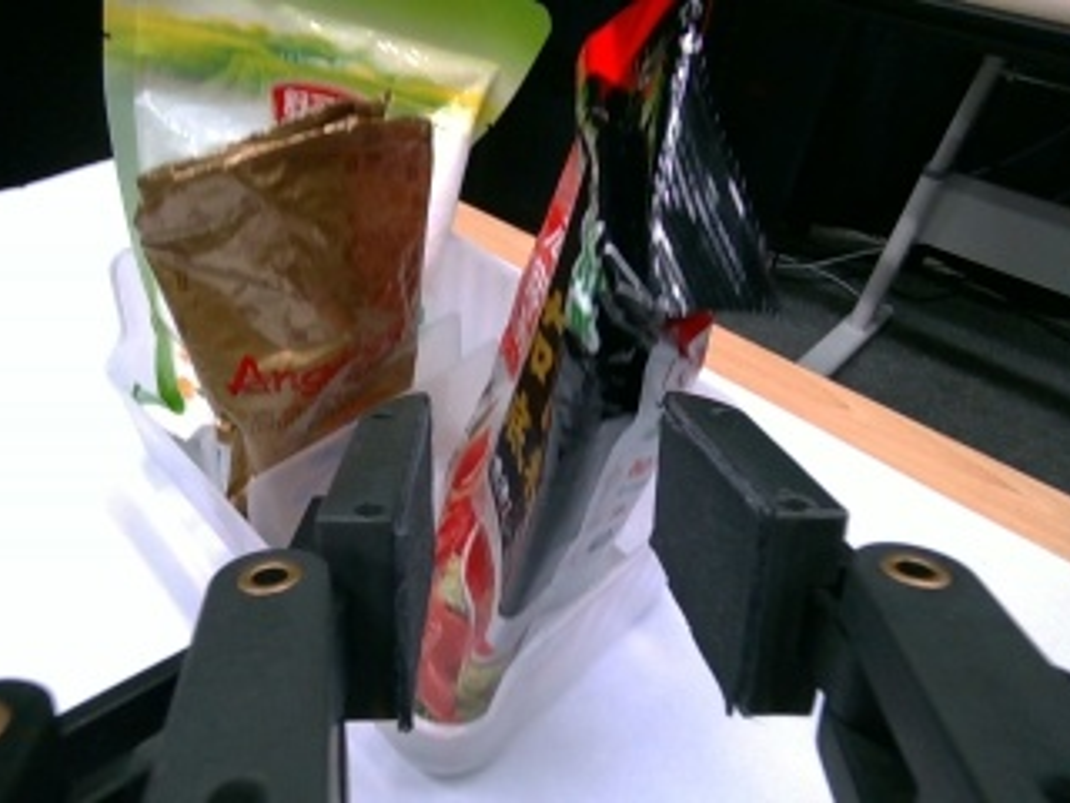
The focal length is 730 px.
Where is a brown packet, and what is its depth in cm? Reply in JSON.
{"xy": [279, 222], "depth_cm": 19.3}
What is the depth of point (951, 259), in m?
1.851
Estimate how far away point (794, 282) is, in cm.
182.4
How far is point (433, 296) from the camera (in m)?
0.329
